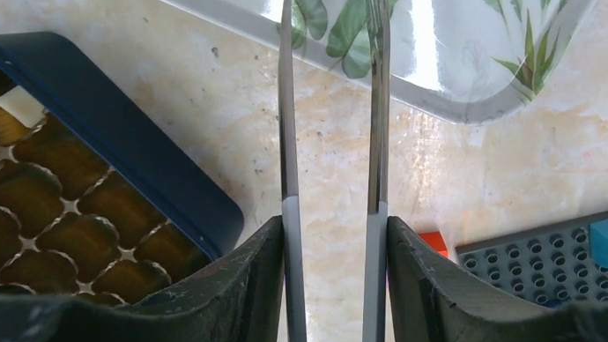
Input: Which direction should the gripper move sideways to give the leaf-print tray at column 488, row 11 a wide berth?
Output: left
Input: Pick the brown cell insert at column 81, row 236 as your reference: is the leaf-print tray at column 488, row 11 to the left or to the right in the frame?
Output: right
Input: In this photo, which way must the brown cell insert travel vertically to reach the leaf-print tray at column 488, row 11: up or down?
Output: up
